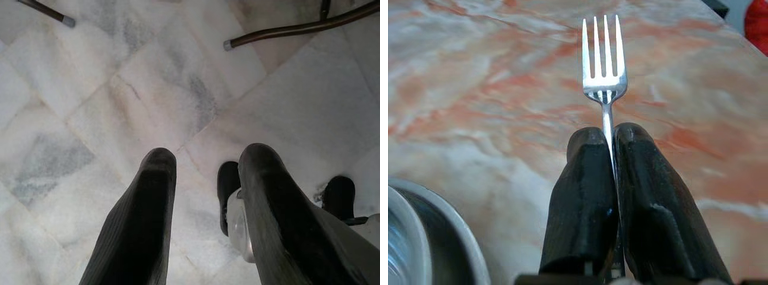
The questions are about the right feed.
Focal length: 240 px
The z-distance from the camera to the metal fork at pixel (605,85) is 12.0 cm.
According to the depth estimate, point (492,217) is 15.9 cm from the camera.
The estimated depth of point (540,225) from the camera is 15.5 cm.
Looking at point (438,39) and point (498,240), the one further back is point (438,39).
